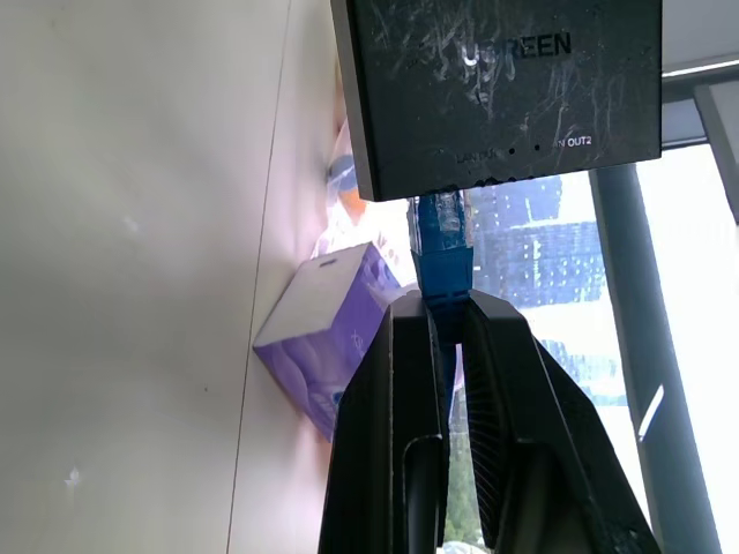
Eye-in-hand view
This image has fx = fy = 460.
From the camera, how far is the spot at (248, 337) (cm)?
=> 26.4 centimetres
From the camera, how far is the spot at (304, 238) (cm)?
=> 35.8 centimetres
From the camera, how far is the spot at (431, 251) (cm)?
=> 8.5 centimetres
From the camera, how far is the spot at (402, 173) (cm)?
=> 7.6 centimetres
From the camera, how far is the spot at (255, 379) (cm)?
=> 26.4 centimetres
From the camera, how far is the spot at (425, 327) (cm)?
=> 8.0 centimetres
